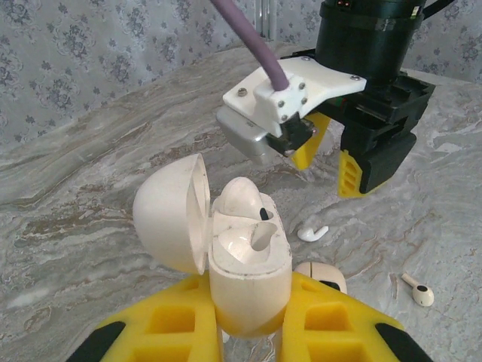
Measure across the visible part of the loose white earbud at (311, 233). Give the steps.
Actual size ≈ 3.0 cm
Endpoints: (297, 236), (326, 232)
Apparent size = sqrt((326 - 297)^2 + (236 - 232)^2) = 29 px
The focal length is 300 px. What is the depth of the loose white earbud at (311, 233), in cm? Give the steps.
Depth = focal length * actual size / apparent size = 300 * 3.0 / 29 = 31.0 cm
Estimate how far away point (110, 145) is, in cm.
42.4
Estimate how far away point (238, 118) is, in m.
0.175
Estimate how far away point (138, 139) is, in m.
0.433
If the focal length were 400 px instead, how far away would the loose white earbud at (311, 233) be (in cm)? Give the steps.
Depth = focal length * actual size / apparent size = 400 * 3.0 / 29 = 41.4 cm
